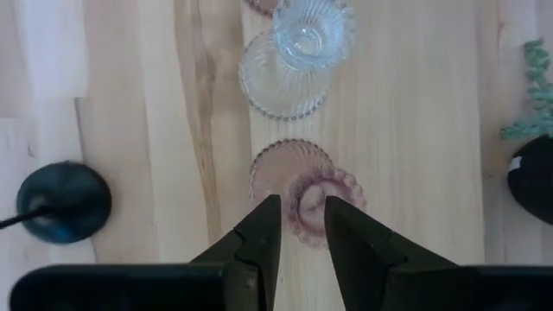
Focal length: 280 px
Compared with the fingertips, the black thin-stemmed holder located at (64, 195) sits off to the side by 18 centimeters to the left.
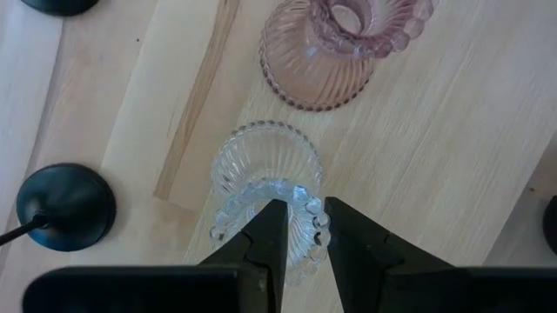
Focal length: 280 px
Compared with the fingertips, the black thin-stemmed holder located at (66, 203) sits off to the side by 17 centimeters to the left.
